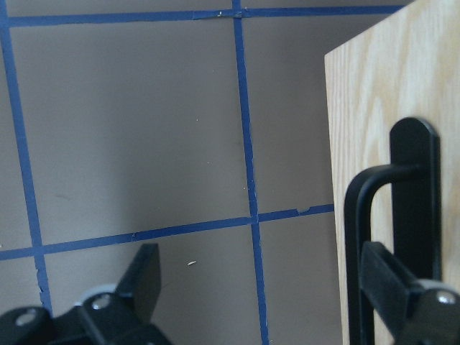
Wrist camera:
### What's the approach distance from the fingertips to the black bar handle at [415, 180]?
around 4.2 cm

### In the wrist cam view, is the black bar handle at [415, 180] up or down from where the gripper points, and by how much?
2.6 cm up

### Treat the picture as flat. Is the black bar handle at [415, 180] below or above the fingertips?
above

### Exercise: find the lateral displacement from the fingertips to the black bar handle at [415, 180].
9.0 cm to the right

